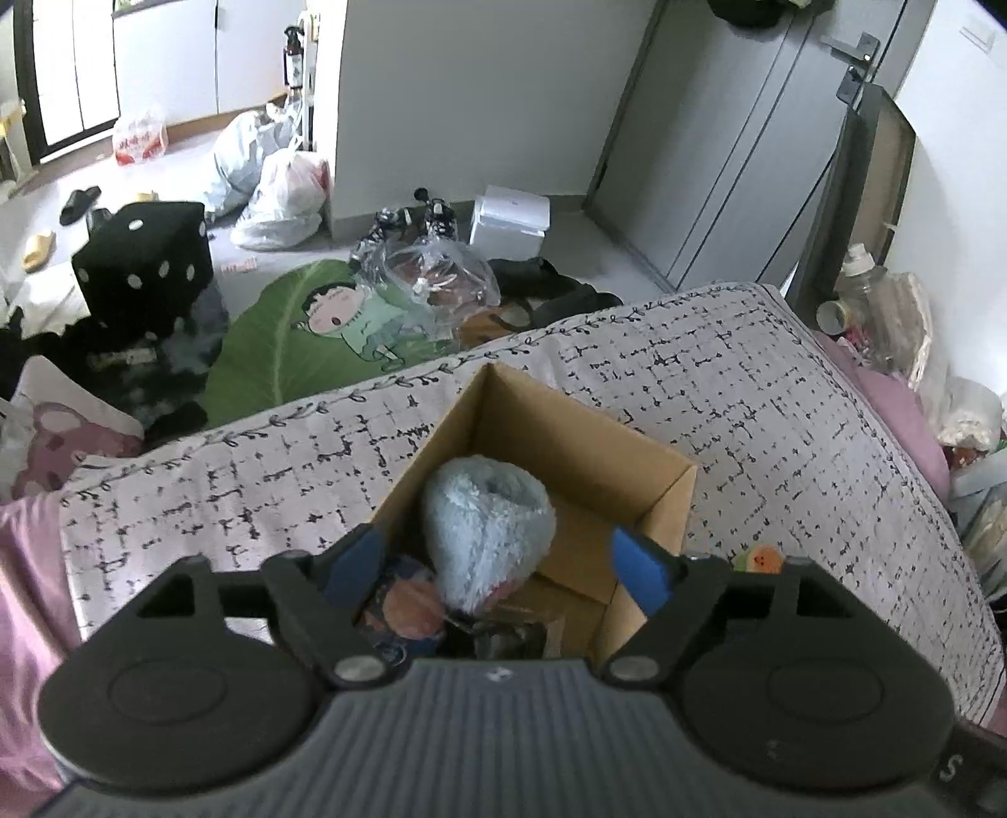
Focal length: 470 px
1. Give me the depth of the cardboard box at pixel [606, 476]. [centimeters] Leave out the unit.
31.1
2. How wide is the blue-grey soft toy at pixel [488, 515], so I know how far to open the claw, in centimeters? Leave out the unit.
7.3
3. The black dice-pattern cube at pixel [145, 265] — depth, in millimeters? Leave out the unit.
724
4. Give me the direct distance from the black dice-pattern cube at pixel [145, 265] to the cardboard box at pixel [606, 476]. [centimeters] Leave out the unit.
97.1
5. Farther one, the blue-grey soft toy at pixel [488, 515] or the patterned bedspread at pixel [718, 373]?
patterned bedspread
